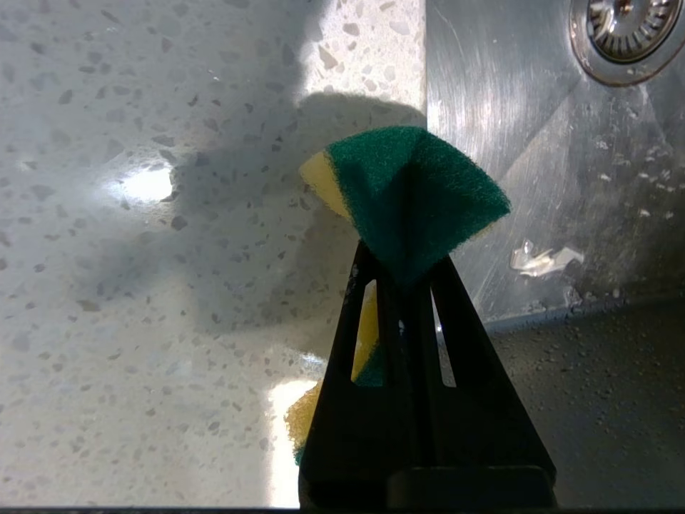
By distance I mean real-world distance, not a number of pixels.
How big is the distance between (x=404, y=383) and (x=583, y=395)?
0.342 meters

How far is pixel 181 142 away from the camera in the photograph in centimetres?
12.0

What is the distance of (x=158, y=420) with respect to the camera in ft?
0.492

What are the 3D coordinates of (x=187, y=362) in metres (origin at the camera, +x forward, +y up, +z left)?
(0.144, -0.033, 0.048)

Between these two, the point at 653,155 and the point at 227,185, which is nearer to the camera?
the point at 227,185

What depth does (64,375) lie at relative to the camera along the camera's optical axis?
5.43 inches

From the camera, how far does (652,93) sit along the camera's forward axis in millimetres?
384

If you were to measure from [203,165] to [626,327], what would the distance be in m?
0.436

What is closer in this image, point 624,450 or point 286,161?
point 286,161

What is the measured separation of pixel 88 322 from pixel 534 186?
366 mm

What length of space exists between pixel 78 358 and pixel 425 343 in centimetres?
10.5

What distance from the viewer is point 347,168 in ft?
0.344

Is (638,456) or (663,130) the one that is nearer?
(638,456)

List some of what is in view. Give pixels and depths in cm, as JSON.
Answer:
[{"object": "squashed green-and-yellow sponge", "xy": [411, 193], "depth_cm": 10.8}]

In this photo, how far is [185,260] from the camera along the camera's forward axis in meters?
0.132

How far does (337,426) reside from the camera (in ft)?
0.253

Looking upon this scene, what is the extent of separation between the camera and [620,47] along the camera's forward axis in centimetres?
36.6

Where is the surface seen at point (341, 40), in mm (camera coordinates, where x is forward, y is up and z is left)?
(118, 55, 0)
